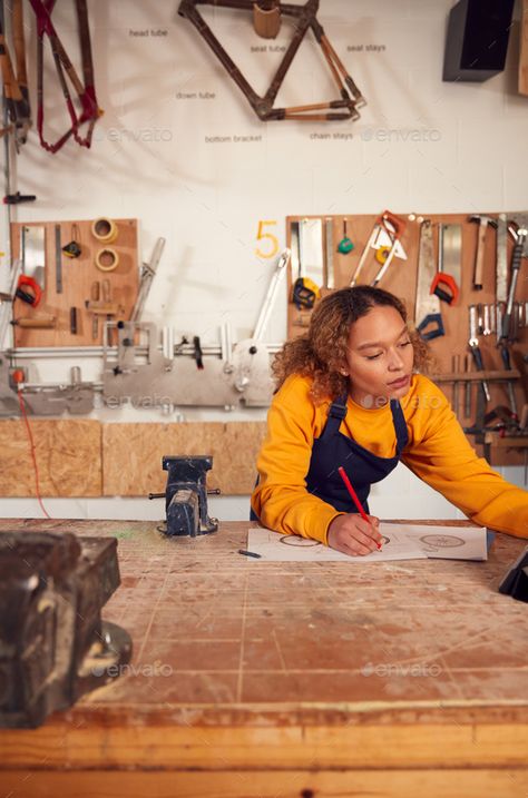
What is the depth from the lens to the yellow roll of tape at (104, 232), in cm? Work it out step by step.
Opposite edges: (91, 231), (118, 231)
Real size parallel to the image plane: about 15.0 cm
Apparent size = 118 - 91 = 27 px
Focal length: about 570 px
Distance from the camera = focal length * real size / apparent size = 570 * 15.0 / 27 = 316.7 cm
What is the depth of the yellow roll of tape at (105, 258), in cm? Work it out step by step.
Opposite edges: (107, 247), (107, 272)
Real size parallel to the image plane: about 14.3 cm
Apparent size = 272 - 247 = 25 px
Distance from the camera = focal length * real size / apparent size = 570 * 14.3 / 25 = 326.0 cm
